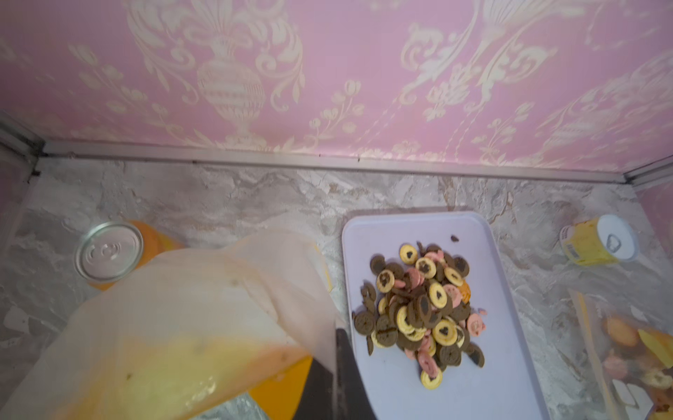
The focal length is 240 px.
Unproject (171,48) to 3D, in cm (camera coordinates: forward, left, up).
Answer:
(25.0, 17.2, 15.7)

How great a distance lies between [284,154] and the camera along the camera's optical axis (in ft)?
1.371

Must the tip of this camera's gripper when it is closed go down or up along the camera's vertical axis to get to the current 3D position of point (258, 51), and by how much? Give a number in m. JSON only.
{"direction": "up", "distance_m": 0.208}

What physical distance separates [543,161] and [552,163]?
3.3 cm

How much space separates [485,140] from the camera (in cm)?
42.0

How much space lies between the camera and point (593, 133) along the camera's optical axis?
41.4 cm

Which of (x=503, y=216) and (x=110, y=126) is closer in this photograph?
(x=110, y=126)

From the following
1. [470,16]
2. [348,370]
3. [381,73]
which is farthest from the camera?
[381,73]

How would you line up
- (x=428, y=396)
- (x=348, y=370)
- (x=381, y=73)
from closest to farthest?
1. (x=348, y=370)
2. (x=381, y=73)
3. (x=428, y=396)

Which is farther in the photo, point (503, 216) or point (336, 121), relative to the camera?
point (503, 216)

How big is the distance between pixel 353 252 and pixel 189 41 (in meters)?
0.314

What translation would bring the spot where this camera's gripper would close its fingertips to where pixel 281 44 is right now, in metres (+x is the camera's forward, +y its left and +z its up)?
(0.156, 0.056, 0.212)

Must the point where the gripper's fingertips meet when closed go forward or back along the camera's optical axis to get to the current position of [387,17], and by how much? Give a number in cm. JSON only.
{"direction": "forward", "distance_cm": 13.6}

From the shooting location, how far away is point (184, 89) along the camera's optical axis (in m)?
0.297

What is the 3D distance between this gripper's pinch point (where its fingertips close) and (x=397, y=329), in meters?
0.265

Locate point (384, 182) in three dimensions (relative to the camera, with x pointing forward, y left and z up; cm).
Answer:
(42.4, -9.1, 4.0)

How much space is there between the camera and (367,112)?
0.346 meters

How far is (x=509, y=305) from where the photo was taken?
1.245ft

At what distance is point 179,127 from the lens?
1.178 ft

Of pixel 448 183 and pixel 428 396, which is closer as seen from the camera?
pixel 428 396

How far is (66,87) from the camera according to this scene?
0.943 feet

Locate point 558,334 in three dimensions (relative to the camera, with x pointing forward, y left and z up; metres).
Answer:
(0.383, -0.366, -0.195)

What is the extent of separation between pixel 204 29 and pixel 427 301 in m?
0.388

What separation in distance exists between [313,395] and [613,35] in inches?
16.69

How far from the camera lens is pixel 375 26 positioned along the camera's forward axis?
0.237 m

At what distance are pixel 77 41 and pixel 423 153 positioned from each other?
19.07 inches

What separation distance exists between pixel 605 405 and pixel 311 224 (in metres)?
0.515
